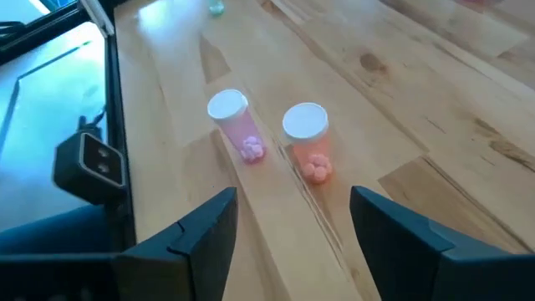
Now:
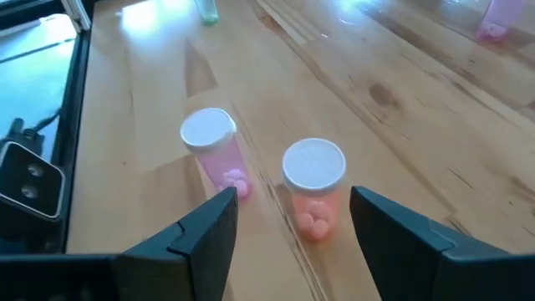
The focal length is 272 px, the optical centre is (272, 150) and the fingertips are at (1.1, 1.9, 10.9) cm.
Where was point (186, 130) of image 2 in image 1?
[211, 107]
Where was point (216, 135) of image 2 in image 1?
[233, 109]
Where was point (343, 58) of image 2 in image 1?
[337, 33]
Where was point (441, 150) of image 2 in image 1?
[420, 103]
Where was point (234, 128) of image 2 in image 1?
[246, 103]
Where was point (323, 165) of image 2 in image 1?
[311, 121]
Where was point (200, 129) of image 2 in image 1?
[220, 106]
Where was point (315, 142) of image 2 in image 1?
[306, 105]
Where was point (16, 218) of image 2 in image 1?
[98, 186]
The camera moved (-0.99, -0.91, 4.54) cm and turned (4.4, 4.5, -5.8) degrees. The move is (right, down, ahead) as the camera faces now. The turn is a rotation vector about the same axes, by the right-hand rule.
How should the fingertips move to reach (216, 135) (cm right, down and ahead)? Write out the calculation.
Match in image 1: (233, 109)
Lens distortion: small
Corrected for the turn = (233, 109) rotated by (-4.4, -4.5, 5.8) degrees = (215, 125)
Parallax in y = 125 - 135 = -10 px
Pixels from centre = 125 - 150 = -25 px
Depth = (focal length * move down - pixels from centre * move ahead) / parallax = (272 * (-0.91) - (-25) * 4.54) / (-10) = (-247.52 - (-113.5)) / (-10) = -134.02 / (-10) = 13.4 cm
Right of the camera = (x - centre x) * depth / focal length = (216 - 272) * 13.4 / 272 = -2.8 cm
Down from the camera = (y - centre y) * depth / focal length = (135 - 150) * 13.4 / 272 = -0.7 cm
From the fingertips = (right, down, depth) - fingertips = (-2.8, -0.7, 13.4) - (1.1, 1.9, 10.9) = (-3.9, -2.6, 2.5) cm
Would the fingertips close on that exact spot? no
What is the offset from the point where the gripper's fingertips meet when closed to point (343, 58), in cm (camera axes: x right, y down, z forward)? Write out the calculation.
Match in image 1: (337, 33)
Lens distortion: small
Corrected for the turn = (337, 33) rotated by (-4.4, -4.5, 5.8) degrees = (323, 64)
Parallax in x = 323 - 343 = -20 px
Pixels from centre = 323 - 272 = 51 px
Depth = (focal length * move right - pixels from centre * move ahead) / parallax = (272 * (-0.99) - 51 * 4.54) / (-20) = (-269.28 - 231.54) / (-20) = -500.82 / (-20) = 25.0 cm
Right of the camera = (x - centre x) * depth / focal length = (343 - 272) * 25.0 / 272 = 6.5 cm
Down from the camera = (y - centre y) * depth / focal length = (58 - 150) * 25.0 / 272 = -8.5 cm
From the fingertips = (right, down, depth) - fingertips = (6.5, -8.5, 25.0) - (1.1, 1.9, 10.9) = (5.4, -10.4, 14.1) cm
Would the fingertips close on that exact spot? no
